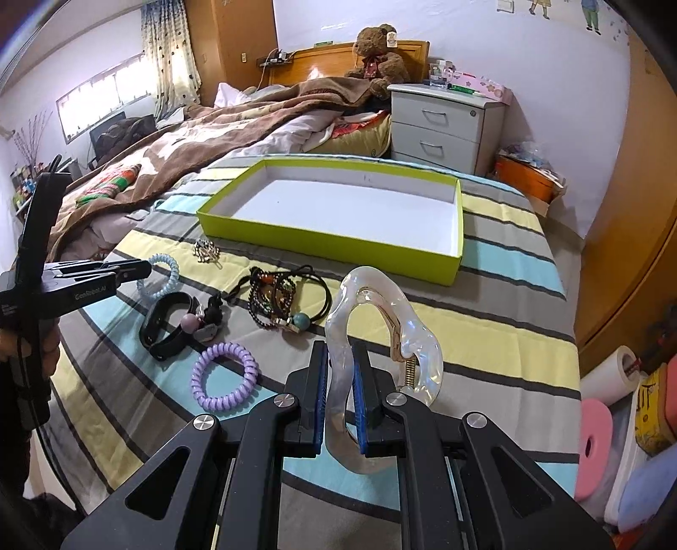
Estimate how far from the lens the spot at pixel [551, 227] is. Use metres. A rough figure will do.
1.01
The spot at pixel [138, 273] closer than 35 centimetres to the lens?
Yes.
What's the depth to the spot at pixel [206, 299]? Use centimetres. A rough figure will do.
22
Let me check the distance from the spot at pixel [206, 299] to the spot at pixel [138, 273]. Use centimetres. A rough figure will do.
8
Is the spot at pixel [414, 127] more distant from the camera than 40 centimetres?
Yes.
